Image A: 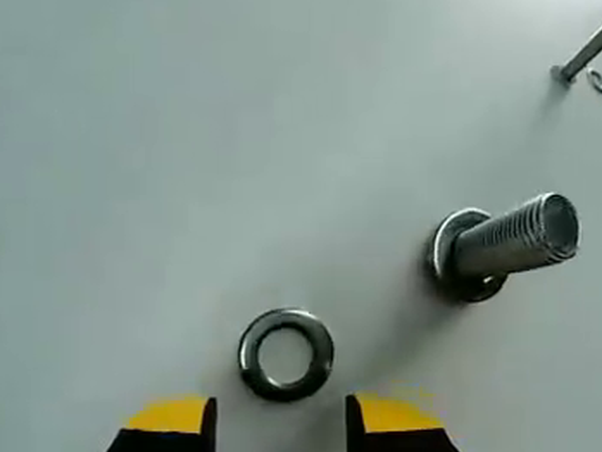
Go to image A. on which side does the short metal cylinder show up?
right
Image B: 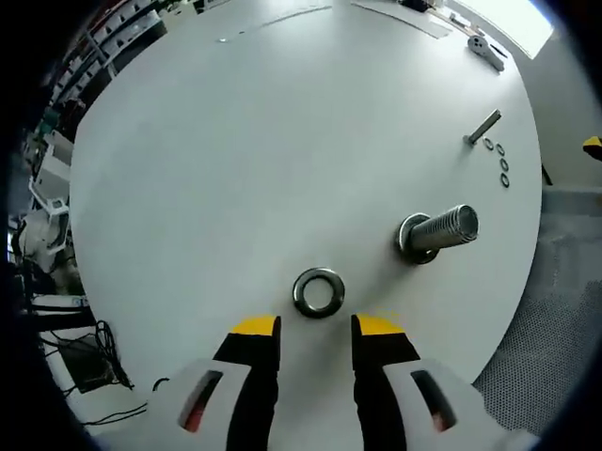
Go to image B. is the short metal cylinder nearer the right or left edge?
right
